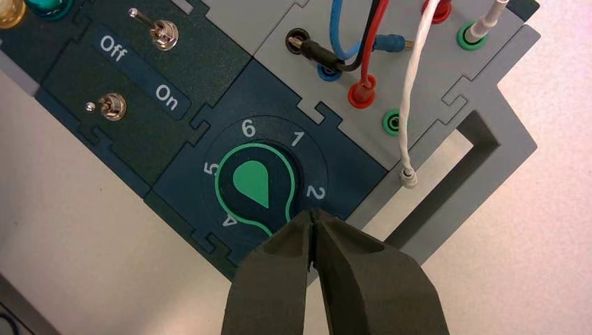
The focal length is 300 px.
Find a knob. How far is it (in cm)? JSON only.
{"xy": [255, 184], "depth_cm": 15.1}
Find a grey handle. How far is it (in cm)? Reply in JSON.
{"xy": [489, 149], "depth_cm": 15.6}
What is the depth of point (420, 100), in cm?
15.4
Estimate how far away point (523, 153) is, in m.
0.149
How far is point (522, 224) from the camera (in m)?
0.232
